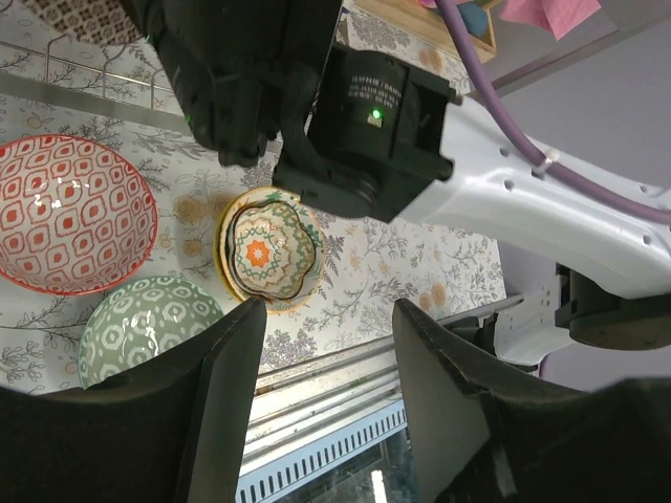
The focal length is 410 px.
Q1. What is the depth value of the spot at column 283, row 341?
A1. Roughly 45.9 cm

Q2. ok so the spot at column 106, row 177 and the spot at column 350, row 488, which one is further away from the camera in this shot
A2. The spot at column 350, row 488

Q3. Report the depth value at the spot at column 562, row 384.
A3. Roughly 83.2 cm

Q4. What depth would a depth sensor at the camera report for the spot at column 326, row 457?
A4. Roughly 47.3 cm

Q5. Please report the distance between the lens and the spot at column 158, row 79.
A5. Roughly 40.4 cm

